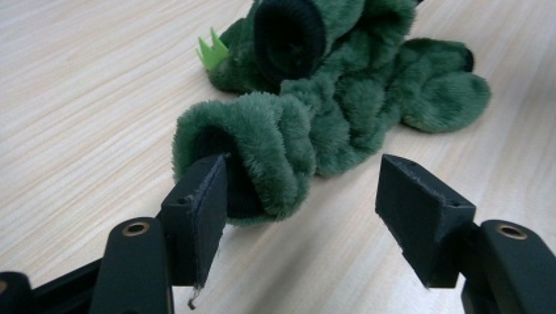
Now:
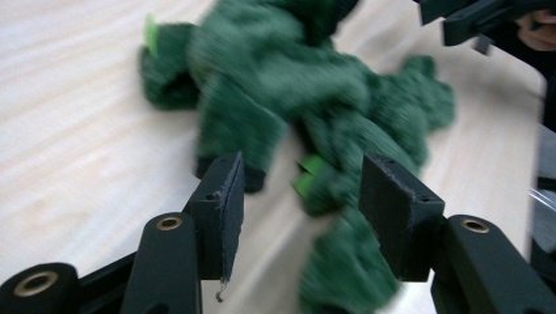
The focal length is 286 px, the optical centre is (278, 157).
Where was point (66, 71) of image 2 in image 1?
[136, 97]
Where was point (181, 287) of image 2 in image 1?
on the gripper
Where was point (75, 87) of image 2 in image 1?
[145, 111]
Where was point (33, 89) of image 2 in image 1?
[111, 117]
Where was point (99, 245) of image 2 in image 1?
hidden
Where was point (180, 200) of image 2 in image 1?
hidden
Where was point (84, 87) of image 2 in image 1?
[152, 110]
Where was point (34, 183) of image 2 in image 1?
[115, 205]
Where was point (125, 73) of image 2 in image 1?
[187, 93]
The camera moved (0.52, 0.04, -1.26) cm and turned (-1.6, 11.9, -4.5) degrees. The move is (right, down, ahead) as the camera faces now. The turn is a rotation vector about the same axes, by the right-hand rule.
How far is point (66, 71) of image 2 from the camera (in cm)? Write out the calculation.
Same point in image 1: (136, 97)
Lens distortion: small
Without the rotation = (136, 97) rotated by (1.6, -11.9, 4.5) degrees = (57, 64)
Disparity in x = 57 − 66 = -9 px, too small to triangulate
Depth ≈ 19.9 cm
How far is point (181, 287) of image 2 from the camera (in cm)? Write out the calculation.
Same point in image 1: it moves with the camera, so can't triangulate
Depth ≈ 5.0 cm
